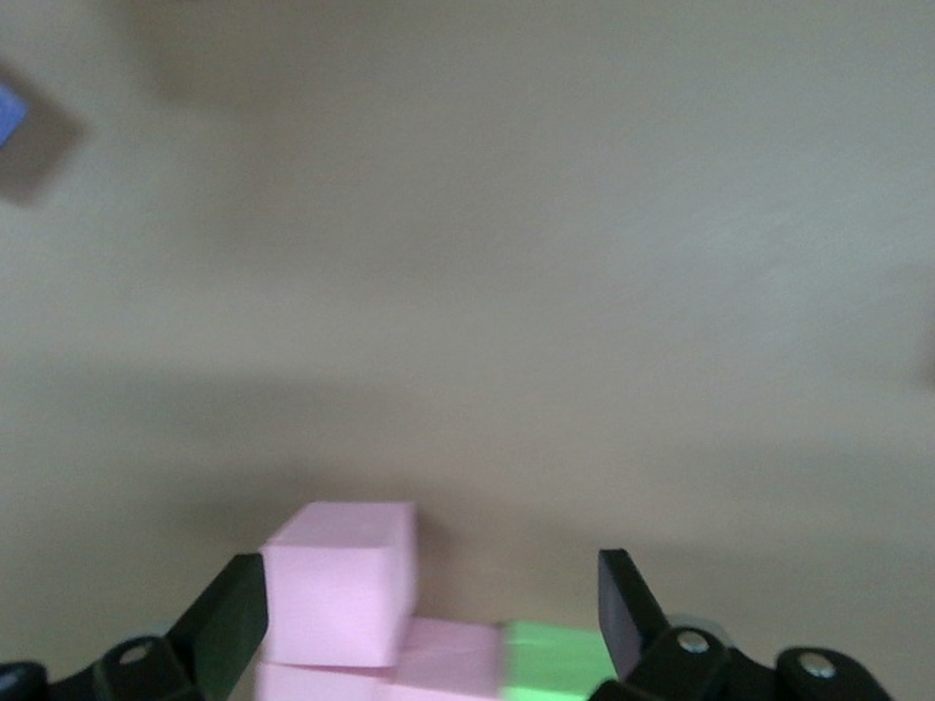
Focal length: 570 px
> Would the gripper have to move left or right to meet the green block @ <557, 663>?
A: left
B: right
B
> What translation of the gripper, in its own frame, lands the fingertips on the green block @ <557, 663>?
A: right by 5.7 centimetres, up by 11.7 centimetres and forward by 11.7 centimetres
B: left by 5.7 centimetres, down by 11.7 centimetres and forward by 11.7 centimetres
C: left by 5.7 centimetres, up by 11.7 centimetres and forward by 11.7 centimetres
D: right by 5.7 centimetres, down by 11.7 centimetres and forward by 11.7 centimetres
D
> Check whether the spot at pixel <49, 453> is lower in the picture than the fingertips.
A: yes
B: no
B
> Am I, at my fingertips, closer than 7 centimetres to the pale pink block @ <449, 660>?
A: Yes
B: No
B
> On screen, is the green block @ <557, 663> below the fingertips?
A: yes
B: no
A
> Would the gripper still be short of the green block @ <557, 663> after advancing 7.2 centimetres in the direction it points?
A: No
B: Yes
B
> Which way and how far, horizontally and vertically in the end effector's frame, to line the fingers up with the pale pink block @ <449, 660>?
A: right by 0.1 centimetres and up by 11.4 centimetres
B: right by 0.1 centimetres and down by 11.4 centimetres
B
